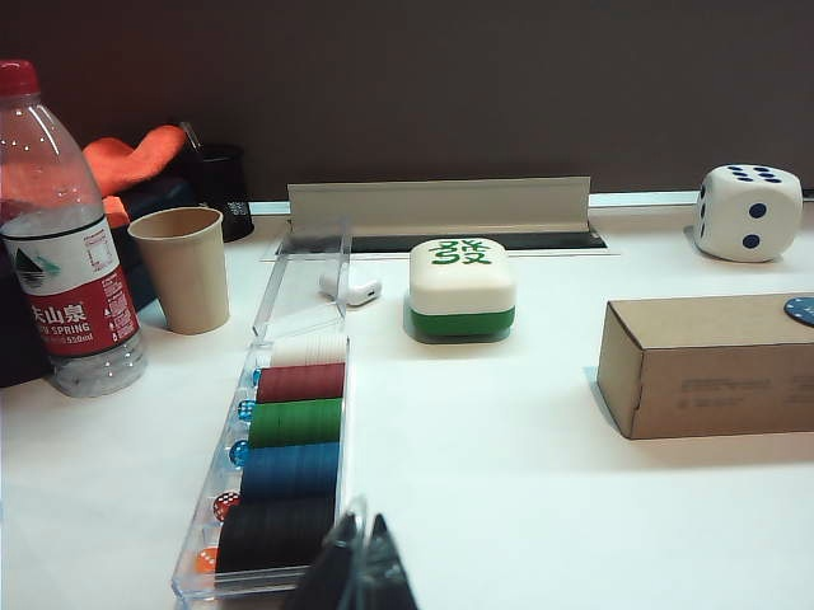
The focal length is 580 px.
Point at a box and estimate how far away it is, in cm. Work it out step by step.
Position in the image: (707, 365)
Endpoints: (703, 298), (709, 435)
Span in the image = √((709 − 703)² + (435 − 298)²) = 137 px
Physical span ≈ 8.9 cm
Distance = focal length × physical span ÷ span in the image = 580 × 8.9 ÷ 137 = 37.7 cm
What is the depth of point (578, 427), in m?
0.381
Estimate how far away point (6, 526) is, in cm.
32.4
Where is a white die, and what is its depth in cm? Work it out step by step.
Position in the image: (751, 203)
Endpoints: (744, 260), (753, 164)
Span in the image = √((753 − 744)² + (260 − 164)²) = 96 px
Physical span ≈ 10.2 cm
Distance = focal length × physical span ÷ span in the image = 580 × 10.2 ÷ 96 = 61.6 cm
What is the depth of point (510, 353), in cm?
46.0
